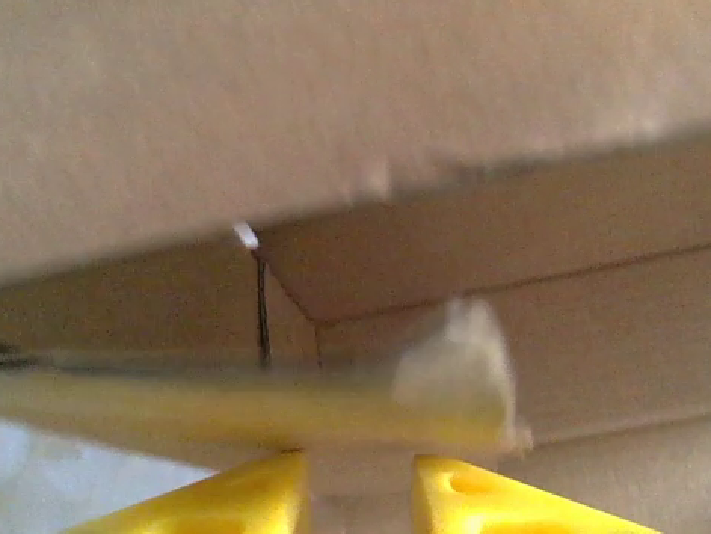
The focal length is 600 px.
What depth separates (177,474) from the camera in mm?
181

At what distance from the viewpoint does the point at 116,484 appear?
18.4 cm

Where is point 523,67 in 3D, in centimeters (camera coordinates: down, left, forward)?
(-1.2, -1.0, 3.6)

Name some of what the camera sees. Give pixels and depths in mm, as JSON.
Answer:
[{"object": "box", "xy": [335, 82], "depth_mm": 37}]

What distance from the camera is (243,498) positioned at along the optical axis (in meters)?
0.075

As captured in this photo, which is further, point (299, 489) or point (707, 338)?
point (707, 338)

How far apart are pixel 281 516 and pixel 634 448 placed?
0.123 metres

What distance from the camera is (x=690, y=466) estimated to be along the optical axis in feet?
0.506

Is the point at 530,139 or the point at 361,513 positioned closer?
the point at 530,139

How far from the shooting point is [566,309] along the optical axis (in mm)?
175

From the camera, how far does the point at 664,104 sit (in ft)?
0.114

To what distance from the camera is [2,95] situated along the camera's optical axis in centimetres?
4.2

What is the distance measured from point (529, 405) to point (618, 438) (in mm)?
25

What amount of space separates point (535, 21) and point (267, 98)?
1.7cm

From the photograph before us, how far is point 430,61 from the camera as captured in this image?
3.7 centimetres

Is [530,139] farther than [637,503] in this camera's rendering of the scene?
No

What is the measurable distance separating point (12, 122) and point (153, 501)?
0.051m

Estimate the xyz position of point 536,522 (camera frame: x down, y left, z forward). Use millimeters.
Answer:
(31, -22, 71)
